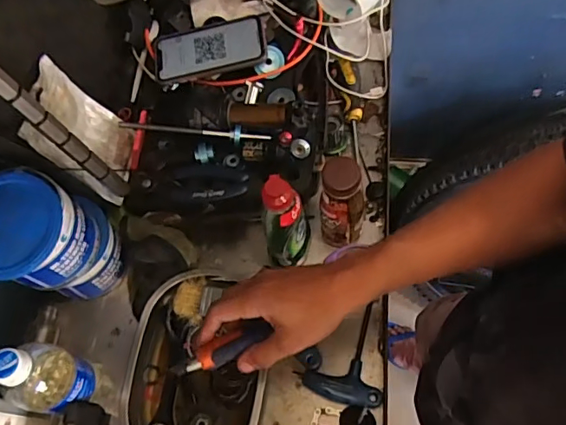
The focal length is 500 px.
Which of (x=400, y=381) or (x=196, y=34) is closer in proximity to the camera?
(x=196, y=34)

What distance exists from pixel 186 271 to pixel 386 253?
0.852 ft

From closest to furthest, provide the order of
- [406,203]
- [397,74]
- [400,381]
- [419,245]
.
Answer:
1. [419,245]
2. [397,74]
3. [406,203]
4. [400,381]

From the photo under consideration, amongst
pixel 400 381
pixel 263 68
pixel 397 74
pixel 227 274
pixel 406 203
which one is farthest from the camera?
pixel 400 381

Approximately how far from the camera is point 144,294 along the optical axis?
60.0cm

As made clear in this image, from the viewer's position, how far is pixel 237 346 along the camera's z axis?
48.1 cm

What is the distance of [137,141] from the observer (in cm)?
58.9

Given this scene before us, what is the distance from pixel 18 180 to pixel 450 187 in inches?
31.95

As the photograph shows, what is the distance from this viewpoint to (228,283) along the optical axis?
588 millimetres

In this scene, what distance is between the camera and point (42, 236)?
461 millimetres

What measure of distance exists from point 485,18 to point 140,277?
716 millimetres

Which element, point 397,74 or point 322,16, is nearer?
point 322,16

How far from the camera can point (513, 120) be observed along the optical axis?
1.08m

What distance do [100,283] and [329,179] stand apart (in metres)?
0.30

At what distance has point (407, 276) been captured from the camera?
0.45m

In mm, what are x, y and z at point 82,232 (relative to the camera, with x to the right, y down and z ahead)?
(-206, 21, 511)

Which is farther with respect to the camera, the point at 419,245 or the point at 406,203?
the point at 406,203

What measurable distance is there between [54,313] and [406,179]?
89.2cm

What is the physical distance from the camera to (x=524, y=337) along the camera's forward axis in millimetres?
378

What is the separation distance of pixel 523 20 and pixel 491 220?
0.61 metres

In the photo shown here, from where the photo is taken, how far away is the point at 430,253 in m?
0.44

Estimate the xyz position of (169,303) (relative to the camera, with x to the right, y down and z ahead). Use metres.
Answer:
(-0.135, 0.108, 0.590)

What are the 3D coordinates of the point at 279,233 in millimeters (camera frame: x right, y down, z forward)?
(-4, 23, 527)
